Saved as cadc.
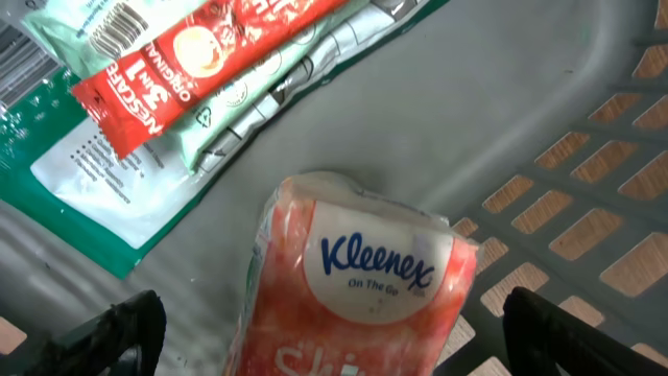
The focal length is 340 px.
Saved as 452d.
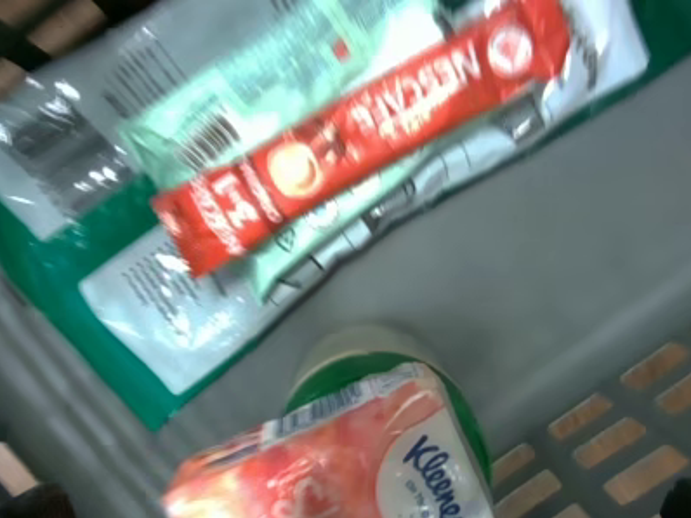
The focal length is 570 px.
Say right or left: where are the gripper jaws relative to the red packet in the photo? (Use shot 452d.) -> left
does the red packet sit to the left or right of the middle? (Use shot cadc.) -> left
